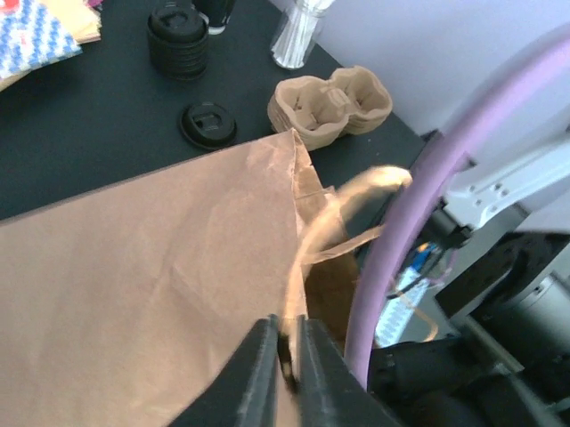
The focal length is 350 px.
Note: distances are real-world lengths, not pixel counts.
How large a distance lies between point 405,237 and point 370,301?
0.021 metres

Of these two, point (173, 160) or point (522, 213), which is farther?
point (522, 213)

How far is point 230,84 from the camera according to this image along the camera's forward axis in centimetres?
58.8

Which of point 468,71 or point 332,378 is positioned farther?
point 468,71

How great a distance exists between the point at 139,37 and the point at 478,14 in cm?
56.3

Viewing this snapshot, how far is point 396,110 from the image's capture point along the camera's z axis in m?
0.774

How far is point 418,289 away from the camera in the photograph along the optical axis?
1.822 feet

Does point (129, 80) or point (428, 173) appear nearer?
point (428, 173)

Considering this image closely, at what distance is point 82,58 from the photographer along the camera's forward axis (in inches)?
19.82

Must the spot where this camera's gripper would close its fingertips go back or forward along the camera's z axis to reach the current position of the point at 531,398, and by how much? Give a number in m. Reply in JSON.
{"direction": "forward", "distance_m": 0.062}

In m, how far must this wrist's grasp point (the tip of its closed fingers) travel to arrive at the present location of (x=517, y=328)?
0.153

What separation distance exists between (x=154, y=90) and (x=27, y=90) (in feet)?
0.529

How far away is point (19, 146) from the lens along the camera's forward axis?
1.384 feet

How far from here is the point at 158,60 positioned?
0.524 meters

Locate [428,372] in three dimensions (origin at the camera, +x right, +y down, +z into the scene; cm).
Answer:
(8.6, 9.4, 20.8)

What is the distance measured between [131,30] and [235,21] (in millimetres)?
196

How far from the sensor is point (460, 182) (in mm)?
424

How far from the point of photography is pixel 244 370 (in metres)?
0.063

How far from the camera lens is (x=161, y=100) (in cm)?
52.5

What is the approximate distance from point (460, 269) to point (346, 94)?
1.203 ft

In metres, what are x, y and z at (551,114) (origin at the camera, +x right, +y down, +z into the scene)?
(0.468, -0.180, 0.607)

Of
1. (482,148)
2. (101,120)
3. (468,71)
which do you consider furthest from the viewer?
(482,148)

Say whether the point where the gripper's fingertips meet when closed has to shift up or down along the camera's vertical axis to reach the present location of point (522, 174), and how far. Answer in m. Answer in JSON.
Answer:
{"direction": "up", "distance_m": 0.077}

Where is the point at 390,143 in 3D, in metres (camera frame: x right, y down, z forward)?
(0.203, -0.141, 0.675)

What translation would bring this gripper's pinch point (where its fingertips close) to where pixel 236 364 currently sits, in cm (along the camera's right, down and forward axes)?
(-1.0, -0.5, -3.0)

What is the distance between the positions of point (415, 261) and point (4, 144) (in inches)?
23.52

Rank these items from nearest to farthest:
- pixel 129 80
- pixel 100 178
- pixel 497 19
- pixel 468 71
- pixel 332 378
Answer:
pixel 332 378
pixel 100 178
pixel 129 80
pixel 497 19
pixel 468 71
